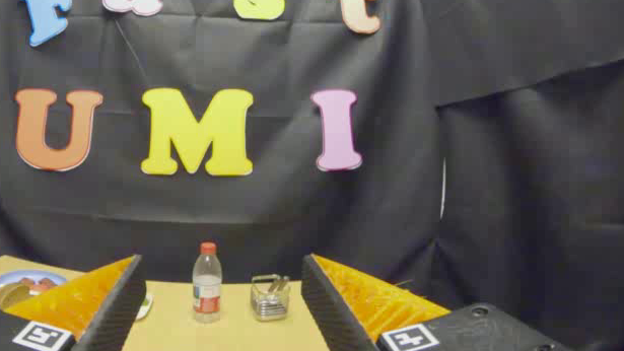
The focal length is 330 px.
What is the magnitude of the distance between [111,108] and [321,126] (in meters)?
0.702

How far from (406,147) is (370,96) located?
0.245 m

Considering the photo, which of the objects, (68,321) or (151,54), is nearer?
(68,321)

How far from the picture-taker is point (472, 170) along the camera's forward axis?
104.5 centimetres

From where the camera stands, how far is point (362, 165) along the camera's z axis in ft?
3.761

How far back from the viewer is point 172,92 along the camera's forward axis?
3.089 feet

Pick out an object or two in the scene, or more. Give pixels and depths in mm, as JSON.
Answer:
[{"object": "small metal basket", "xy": [270, 298], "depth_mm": 677}, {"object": "wooden table", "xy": [238, 333], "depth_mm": 614}, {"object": "red cap", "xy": [208, 250], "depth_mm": 628}, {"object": "blue-rimmed plate", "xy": [33, 276], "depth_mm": 590}]

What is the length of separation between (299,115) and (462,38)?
2.261 ft

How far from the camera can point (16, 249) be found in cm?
73.0

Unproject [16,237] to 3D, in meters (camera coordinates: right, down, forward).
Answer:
(-0.920, 0.308, 0.728)

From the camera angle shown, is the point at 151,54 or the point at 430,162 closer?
the point at 151,54

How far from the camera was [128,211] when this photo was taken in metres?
0.903

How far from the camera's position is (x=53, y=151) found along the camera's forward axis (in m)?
0.800

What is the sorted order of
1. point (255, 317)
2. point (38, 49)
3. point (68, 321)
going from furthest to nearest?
point (38, 49), point (255, 317), point (68, 321)

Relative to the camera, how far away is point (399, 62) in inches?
45.35

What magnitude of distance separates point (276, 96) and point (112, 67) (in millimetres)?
573

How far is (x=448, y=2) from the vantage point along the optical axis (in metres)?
1.016

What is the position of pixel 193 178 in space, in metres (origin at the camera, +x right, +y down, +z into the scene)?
(-0.369, 0.016, 0.984)
